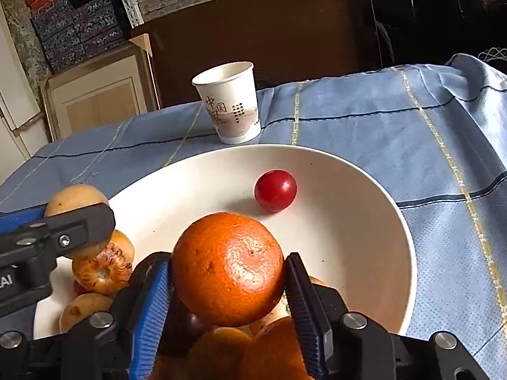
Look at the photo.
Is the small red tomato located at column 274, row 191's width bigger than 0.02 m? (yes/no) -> Yes
